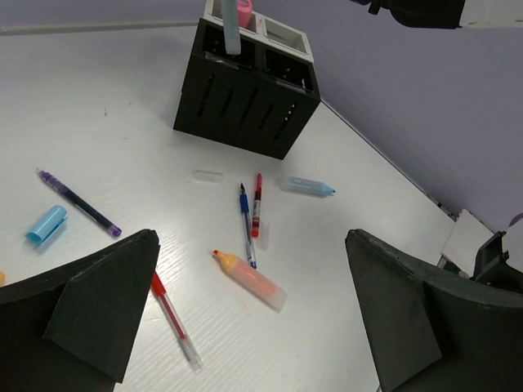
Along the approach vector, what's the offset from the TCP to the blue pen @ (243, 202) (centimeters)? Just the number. 20.0
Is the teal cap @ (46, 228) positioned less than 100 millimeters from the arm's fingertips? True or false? False.
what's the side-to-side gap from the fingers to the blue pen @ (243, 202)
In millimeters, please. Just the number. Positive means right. -21
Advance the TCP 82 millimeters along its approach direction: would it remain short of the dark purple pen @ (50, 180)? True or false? True.
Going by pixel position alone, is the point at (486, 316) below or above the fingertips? Below.
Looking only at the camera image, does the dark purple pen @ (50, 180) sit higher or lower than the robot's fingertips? Higher.
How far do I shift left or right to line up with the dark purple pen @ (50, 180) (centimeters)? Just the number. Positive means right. -23.2
